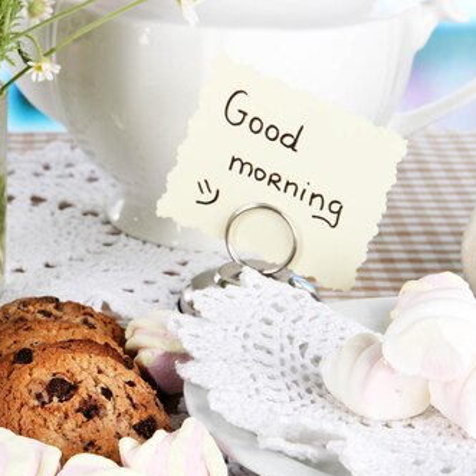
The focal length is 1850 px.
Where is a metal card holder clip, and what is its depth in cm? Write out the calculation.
Location: (240, 263)
Opposite edges: (181, 292), (298, 242)
Apparent span = √((298 - 181)² + (292 - 242)²) = 127 px
Actual span ≈ 5.8 cm
Distance = focal length × actual span / apparent span = 1850 × 5.8 / 127 = 84.5 cm
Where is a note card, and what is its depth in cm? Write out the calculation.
Location: (284, 173)
Opposite edges: (189, 127), (378, 219)
Apparent span = √((378 - 189)² + (219 - 127)²) = 210 px
Actual span ≈ 9.1 cm
Distance = focal length × actual span / apparent span = 1850 × 9.1 / 210 = 80.2 cm
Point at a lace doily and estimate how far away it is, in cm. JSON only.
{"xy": [42, 242], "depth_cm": 94.9}
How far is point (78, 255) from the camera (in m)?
0.93
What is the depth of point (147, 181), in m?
0.91
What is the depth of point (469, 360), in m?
0.68
